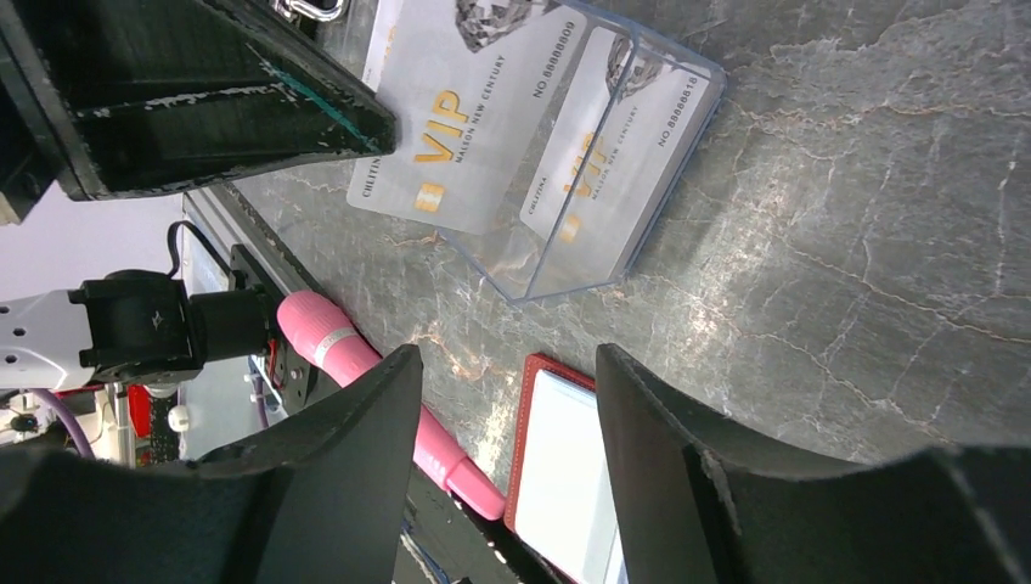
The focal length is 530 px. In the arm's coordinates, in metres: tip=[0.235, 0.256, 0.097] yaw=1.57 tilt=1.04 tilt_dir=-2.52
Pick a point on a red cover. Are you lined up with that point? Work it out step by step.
Red cover: at (539, 361)
Going straight down, the gripper lands at: (664, 319)
Gap right in the picture ≈ -0.065 m
Gap up in the picture ≈ -0.028 m
Picture right, in the arm's axes = (cos(yaw), sin(yaw)) = (cos(1.57), sin(1.57)) = (0.001, 1.000)
Picture up, in the arm's axes = (-sin(yaw), cos(yaw)) = (-1.000, 0.001)
Move = gap right · picture right + gap up · picture up = -0.065 · (0.001, 1.000) + (-0.028) · (-1.000, 0.001) = (0.028, -0.065) m
Target = tip + move = (0.235, 0.256) + (0.028, -0.065) = (0.263, 0.191) m
Distance to move = √(0.028² + (-0.065)²) = 0.071 m
Lined up (within 0.02 m)? 0.071 ≥ 0.02, so no
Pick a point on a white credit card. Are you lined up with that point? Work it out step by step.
White credit card: at (482, 51)
Going straight down, the gripper lands at: (664, 319)
Gap right in the picture ≈ -0.023 m
Gap up in the picture ≈ 0.091 m
Picture right, in the arm's axes = (cos(yaw), sin(yaw)) = (cos(1.57), sin(1.57)) = (0.001, 1.000)
Picture up, in the arm's axes = (-sin(yaw), cos(yaw)) = (-1.000, 0.001)
Move = gap right · picture right + gap up · picture up = -0.023 · (0.001, 1.000) + 0.091 · (-1.000, 0.001) = (-0.091, -0.023) m
Target = tip + move = (0.235, 0.256) + (-0.091, -0.023) = (0.144, 0.233) m
Distance to move = √((-0.091)² + (-0.023)²) = 0.094 m
Lined up (within 0.02 m)? 0.094 ≥ 0.02, so no
